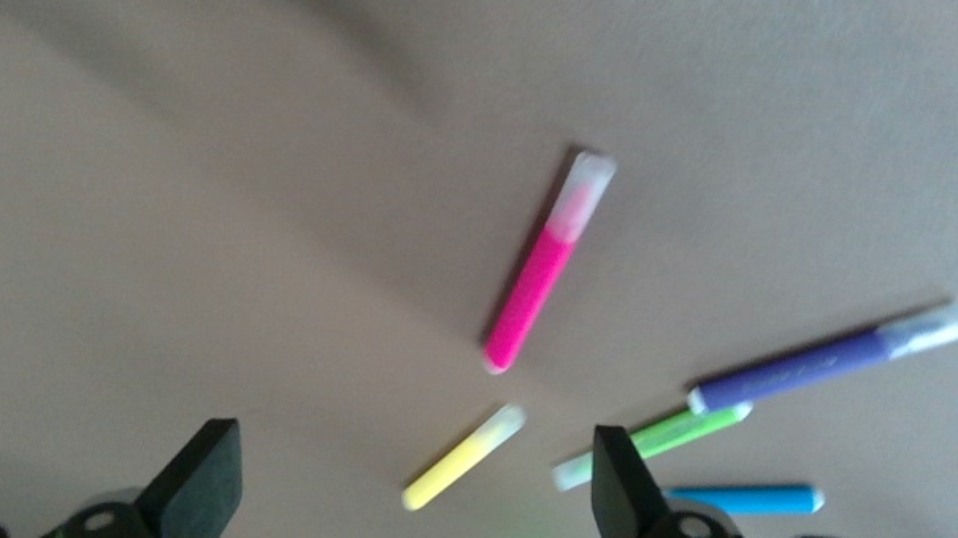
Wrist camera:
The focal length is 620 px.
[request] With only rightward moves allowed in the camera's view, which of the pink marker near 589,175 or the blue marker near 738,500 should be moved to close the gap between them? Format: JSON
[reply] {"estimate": "the pink marker"}
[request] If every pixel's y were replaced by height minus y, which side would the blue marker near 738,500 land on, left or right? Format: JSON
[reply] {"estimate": "right"}
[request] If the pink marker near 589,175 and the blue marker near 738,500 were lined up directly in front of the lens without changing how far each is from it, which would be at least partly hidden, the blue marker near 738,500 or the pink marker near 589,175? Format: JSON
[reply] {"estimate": "the blue marker"}
